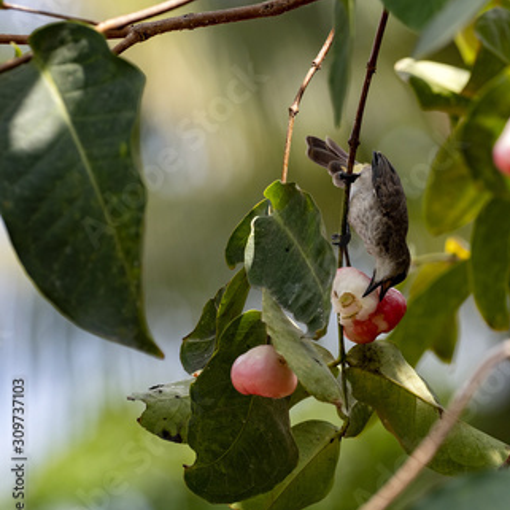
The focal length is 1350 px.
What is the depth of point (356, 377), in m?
0.741
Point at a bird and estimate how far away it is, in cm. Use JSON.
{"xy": [370, 210], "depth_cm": 78.8}
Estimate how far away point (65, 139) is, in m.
0.639
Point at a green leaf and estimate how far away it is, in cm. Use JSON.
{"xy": [237, 426], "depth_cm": 73.1}
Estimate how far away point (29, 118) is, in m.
0.640
